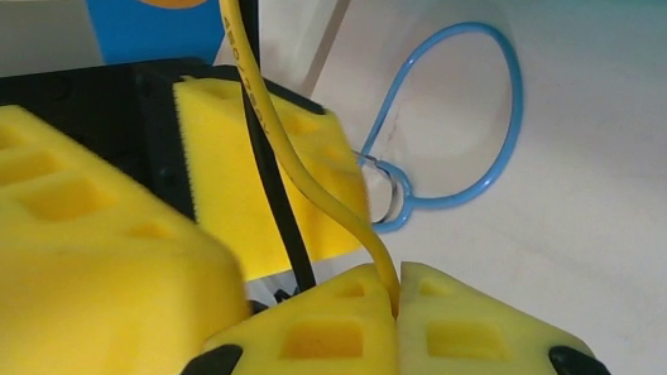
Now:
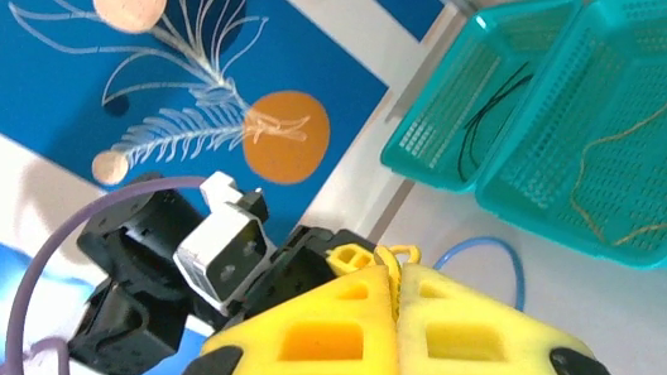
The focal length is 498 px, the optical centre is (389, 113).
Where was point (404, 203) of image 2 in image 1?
[351, 6]
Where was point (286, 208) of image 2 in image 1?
[191, 44]
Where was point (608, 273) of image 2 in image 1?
[646, 31]
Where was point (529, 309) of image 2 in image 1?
[533, 105]
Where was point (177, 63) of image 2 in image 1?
out of view
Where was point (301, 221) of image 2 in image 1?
[220, 54]
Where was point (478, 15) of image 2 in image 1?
out of view
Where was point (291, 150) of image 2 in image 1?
out of view
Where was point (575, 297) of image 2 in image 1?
[598, 75]
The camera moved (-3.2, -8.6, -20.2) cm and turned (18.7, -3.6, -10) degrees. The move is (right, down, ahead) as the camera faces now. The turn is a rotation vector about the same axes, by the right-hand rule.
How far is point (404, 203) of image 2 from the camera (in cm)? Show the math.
Same point in image 1: (351, 6)
Lens distortion: small
With the camera's turn undone = (351, 6) rotated by (-18.7, 3.6, 10) degrees = (388, 168)
Parallax in y = 168 - 203 = -35 px
Pixels from centre = 168 - 113 = 55 px
Depth = (focal length * move down - pixels from centre * move ahead) / parallax = (498 * (-8.6) - 55 * (-20.2)) / (-35) = (-4282.8 - (-1111)) / (-35) = -3171.8 / (-35) = 90.6 cm
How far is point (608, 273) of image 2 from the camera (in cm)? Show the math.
Same point in image 1: (646, 31)
Lens distortion: small
With the camera's turn undone = (646, 31) rotated by (-18.7, 3.6, 10) degrees = (688, 246)
Parallax in x = 688 - 608 = 80 px
Pixels from centre = 688 - 389 = 299 px
Depth = (focal length * move right - pixels from centre * move ahead) / parallax = (498 * (-3.2) - 299 * (-20.2)) / 80 = (-1593.6 - (-6039.8)) / 80 = 4446.2 / 80 = 55.6 cm
